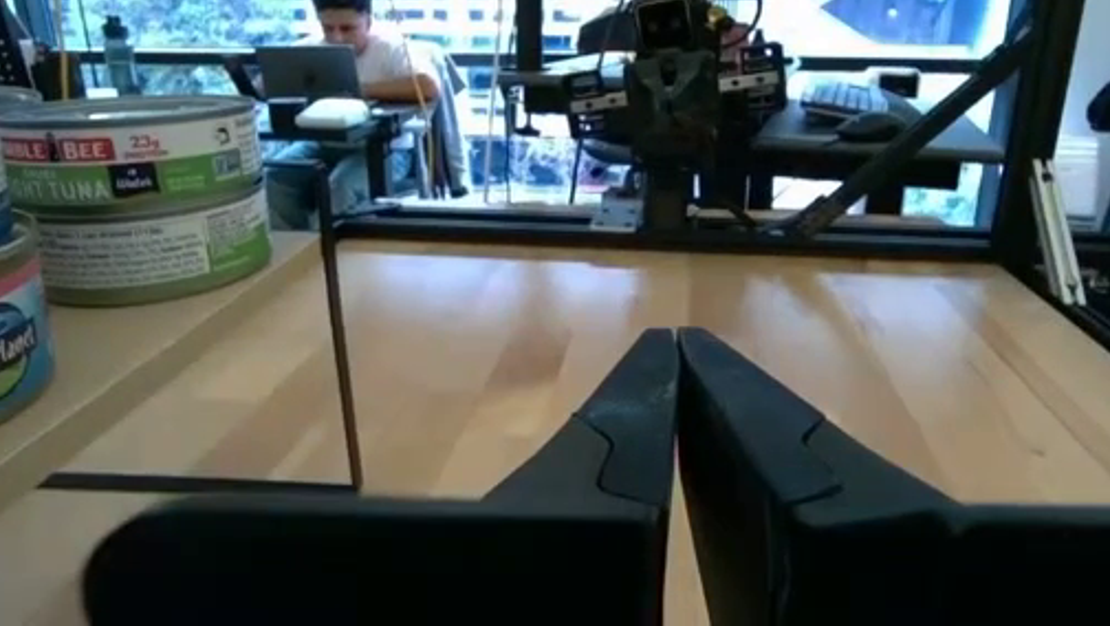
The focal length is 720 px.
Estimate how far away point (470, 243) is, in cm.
76.7
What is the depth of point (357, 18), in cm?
236.3
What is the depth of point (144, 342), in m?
0.229
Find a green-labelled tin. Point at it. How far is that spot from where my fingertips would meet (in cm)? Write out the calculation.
Where the fingertips would meet: at (675, 361), depth ≈ 11.0 cm
Green-labelled tin: at (155, 254), depth ≈ 25.0 cm
Forward = object depth − fingertip depth = 25.0 − 11.0 = 14.0 cm
Right of the fingertips ≈ -17.1 cm
Down from the fingertips ≈ -1.3 cm
Straight-line distance = √(forward² + right² + down²) = √(14.0² + (-17.1)² + (-1.3)²) = 22.1 cm
